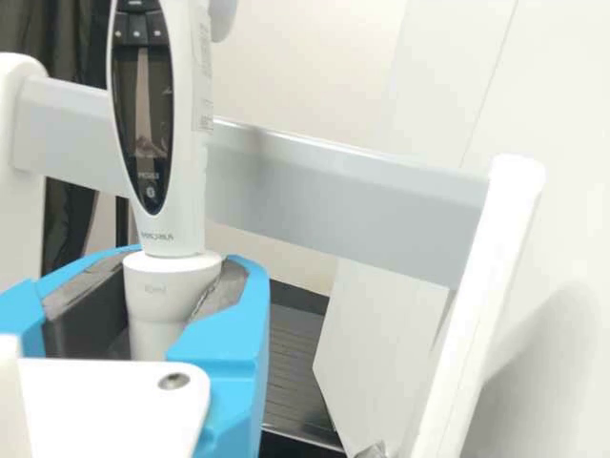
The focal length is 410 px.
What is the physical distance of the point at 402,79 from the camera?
395 mm

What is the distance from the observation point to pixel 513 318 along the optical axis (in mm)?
256

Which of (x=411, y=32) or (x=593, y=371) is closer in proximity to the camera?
(x=593, y=371)

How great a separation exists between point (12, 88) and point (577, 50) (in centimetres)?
30.3

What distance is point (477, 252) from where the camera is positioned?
181mm

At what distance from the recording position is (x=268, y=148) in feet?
0.638

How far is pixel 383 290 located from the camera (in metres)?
0.393

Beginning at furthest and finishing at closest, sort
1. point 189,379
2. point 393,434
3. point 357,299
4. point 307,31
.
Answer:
point 307,31 → point 357,299 → point 393,434 → point 189,379

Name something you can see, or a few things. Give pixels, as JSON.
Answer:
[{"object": "white pipette", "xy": [189, 204]}]

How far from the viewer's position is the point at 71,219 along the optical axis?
1.224m

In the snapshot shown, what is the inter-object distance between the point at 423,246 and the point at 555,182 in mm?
101

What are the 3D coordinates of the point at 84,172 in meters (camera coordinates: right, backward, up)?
(-0.122, -0.227, 0.031)

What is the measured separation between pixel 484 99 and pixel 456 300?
167 millimetres

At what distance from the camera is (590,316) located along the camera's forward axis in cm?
21.0

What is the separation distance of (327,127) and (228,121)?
2.693 feet

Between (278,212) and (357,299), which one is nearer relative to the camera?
(278,212)

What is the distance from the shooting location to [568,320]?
22.1 centimetres

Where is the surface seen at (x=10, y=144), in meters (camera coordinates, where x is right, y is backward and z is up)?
(-0.167, -0.235, 0.047)
